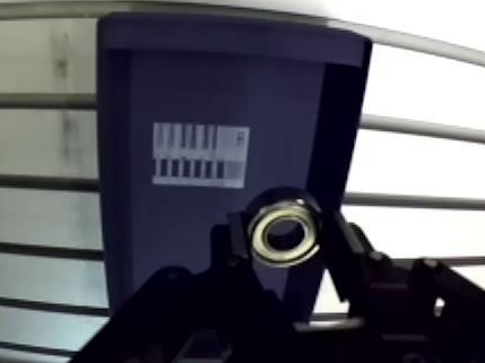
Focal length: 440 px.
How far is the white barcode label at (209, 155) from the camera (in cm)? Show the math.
Physical size ≈ 5.1 cm
Opposite edges: (151, 153), (246, 157)
Apparent size = √((246 − 151)² + (157 − 153)²) = 95 px
Distance = focal length × physical size / apparent size = 440 × 5.1 / 95 = 23.6 cm
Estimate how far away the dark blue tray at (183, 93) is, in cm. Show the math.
Physical size ≈ 12.5 cm
Opposite edges: (98, 162), (349, 162)
Apparent size = 349 − 98 = 251 px
Distance = focal length × physical size / apparent size = 440 × 12.5 / 251 = 21.9 cm
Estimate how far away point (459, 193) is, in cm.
26.0
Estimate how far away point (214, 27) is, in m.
0.178
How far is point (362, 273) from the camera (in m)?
0.129
